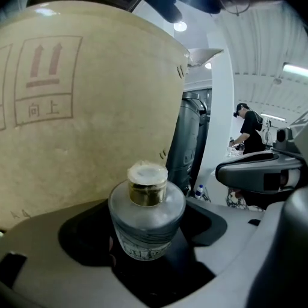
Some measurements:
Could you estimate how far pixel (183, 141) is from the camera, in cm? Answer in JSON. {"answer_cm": 68.0}
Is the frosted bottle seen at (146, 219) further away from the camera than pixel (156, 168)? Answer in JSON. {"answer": false}
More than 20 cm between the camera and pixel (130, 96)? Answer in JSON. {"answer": false}
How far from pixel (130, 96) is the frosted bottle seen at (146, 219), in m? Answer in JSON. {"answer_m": 0.110}
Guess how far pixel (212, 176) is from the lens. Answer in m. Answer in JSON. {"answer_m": 0.515}
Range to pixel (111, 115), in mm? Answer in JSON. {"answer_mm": 75}
